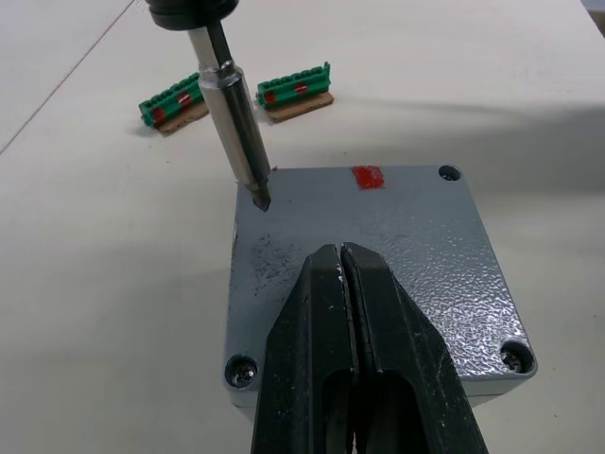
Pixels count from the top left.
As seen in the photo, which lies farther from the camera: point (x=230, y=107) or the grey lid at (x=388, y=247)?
the grey lid at (x=388, y=247)
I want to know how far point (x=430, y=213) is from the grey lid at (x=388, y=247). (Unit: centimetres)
about 2.0 cm
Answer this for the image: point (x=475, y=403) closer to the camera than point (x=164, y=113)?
yes
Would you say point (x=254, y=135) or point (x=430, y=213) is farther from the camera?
point (x=430, y=213)
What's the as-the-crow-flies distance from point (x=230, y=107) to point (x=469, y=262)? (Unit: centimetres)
about 7.6 cm
